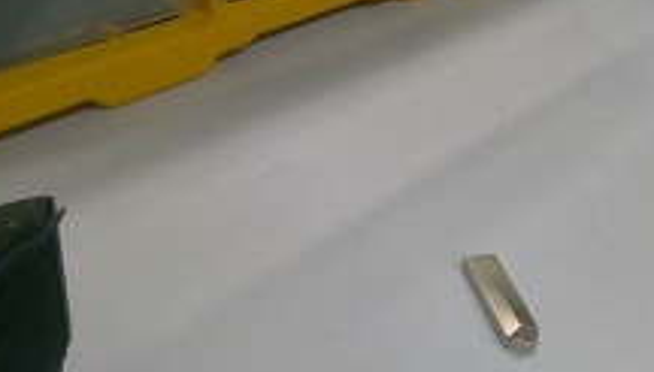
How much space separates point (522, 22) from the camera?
1.248ft

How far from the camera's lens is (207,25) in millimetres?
293

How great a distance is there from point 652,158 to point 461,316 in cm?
13.7

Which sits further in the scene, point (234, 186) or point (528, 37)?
point (528, 37)

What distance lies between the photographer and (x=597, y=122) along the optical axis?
31.1cm

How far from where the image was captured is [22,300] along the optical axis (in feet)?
0.26

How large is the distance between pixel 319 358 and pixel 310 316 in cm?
1.6

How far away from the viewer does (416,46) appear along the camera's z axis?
346 mm

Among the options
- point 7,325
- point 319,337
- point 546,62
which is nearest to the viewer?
point 7,325

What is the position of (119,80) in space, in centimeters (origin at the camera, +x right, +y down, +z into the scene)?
(-8.7, -4.4, 27.3)

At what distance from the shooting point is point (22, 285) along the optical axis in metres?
0.08

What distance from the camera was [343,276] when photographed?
225mm

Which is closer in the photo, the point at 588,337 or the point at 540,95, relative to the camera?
the point at 588,337

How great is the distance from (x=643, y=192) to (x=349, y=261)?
0.14m

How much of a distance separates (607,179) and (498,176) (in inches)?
1.90

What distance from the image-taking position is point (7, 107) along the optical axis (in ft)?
0.80

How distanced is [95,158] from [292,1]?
130 millimetres

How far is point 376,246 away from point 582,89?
16.3 centimetres

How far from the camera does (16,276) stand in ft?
0.26

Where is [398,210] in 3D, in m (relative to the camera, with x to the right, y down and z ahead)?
(0.027, 0.009, 0.252)

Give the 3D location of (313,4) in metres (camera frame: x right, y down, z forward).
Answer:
(-0.007, -0.093, 0.337)

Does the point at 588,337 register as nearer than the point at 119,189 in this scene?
Yes

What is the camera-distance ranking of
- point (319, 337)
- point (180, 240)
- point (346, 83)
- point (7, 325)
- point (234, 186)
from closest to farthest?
point (7, 325) < point (319, 337) < point (180, 240) < point (234, 186) < point (346, 83)
